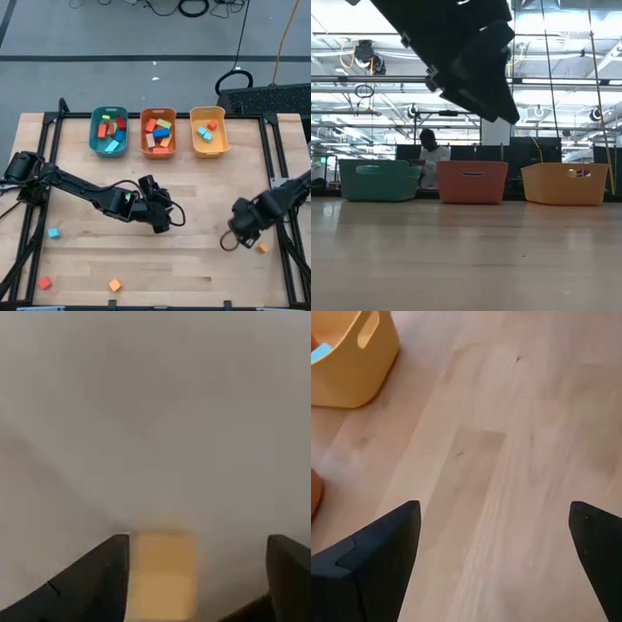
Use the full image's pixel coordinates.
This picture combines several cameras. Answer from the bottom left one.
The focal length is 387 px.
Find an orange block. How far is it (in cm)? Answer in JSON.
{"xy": [164, 577], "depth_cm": 17.4}
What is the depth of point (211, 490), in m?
0.184
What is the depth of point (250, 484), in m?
0.183
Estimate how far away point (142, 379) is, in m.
0.159
